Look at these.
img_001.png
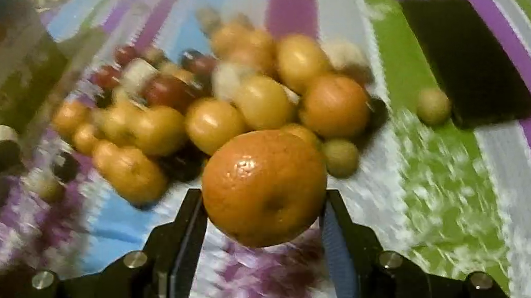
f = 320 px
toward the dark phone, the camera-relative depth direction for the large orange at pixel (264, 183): farther
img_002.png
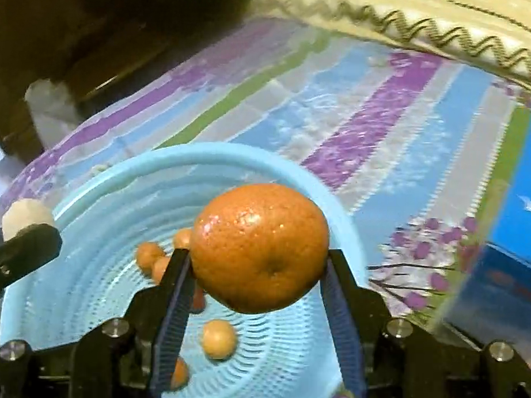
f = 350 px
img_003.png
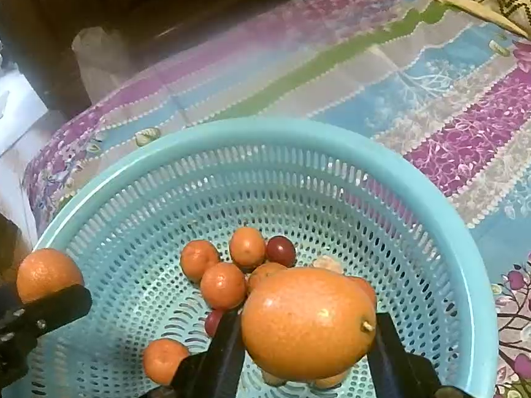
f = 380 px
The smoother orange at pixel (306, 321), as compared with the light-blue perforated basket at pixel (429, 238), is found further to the left in the image.
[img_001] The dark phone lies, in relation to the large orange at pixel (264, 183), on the right side of it in the image.
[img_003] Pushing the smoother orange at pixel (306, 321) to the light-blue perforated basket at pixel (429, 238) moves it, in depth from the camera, farther
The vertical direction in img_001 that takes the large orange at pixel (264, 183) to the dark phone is up.
